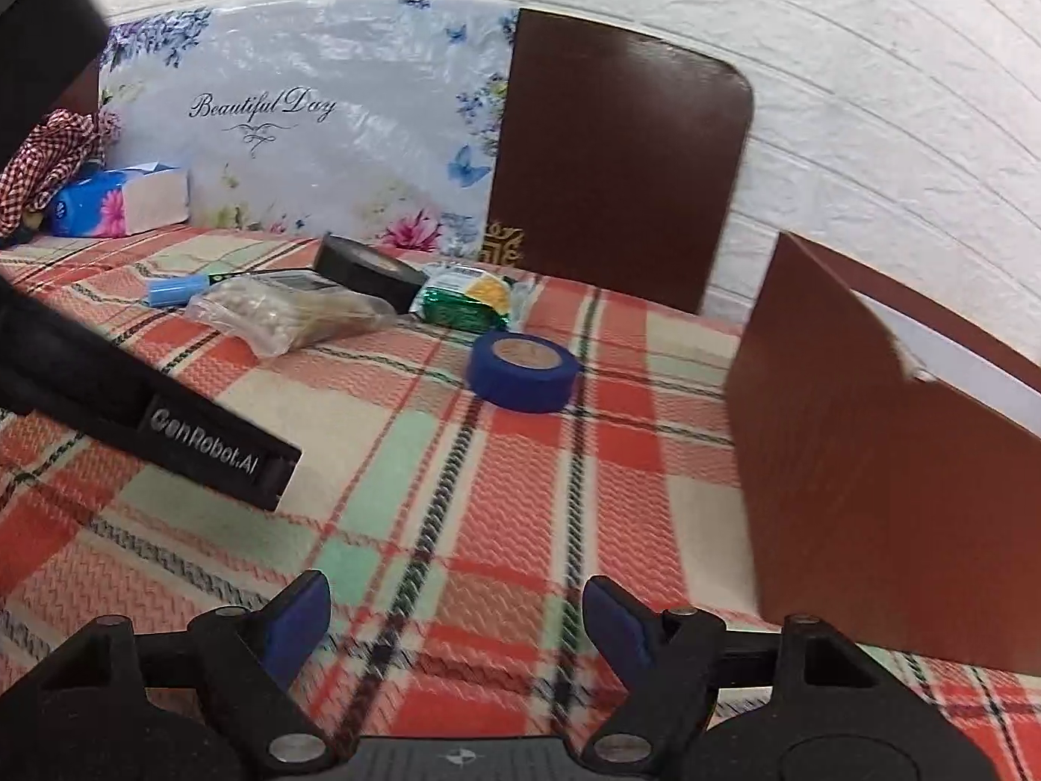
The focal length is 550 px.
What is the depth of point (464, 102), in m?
0.405
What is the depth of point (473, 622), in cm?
15.6
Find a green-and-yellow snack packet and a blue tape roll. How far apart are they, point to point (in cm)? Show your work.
Green-and-yellow snack packet: pixel (467, 298), depth: about 31.8 cm
Blue tape roll: pixel (522, 369), depth: about 26.2 cm
Difference across the image: about 5.7 cm
Depth difference = 31.8 - 26.2 = 5.6 cm
Total distance = sqrt(difference across the image^2 + depth difference^2) = sqrt(5.7^2 + 5.6^2) = 8.0 cm
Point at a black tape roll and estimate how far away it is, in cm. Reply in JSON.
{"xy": [368, 272], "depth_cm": 31.0}
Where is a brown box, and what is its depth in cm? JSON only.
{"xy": [888, 466], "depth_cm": 13.1}
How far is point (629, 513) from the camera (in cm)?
21.0
